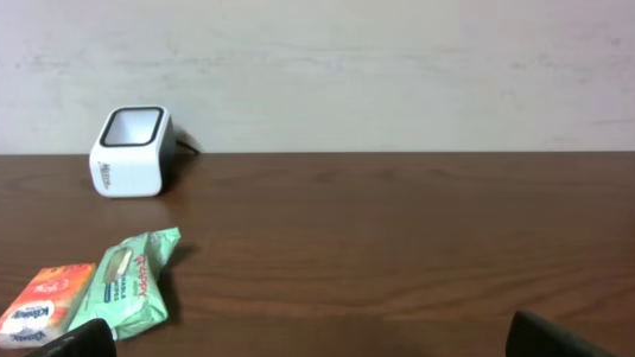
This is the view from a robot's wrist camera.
(1) How wide is the scanner seen at x=132, y=151, so I know how far to open the claw, in metres?
Solution: 0.106
(2) I want to know how far the scanner seen at x=132, y=151 is from the camera. Measure in metres.
Solution: 0.466
(3) Along the viewing direction, how far away is the orange pack seen at x=40, y=305, in metres?
Solution: 0.292
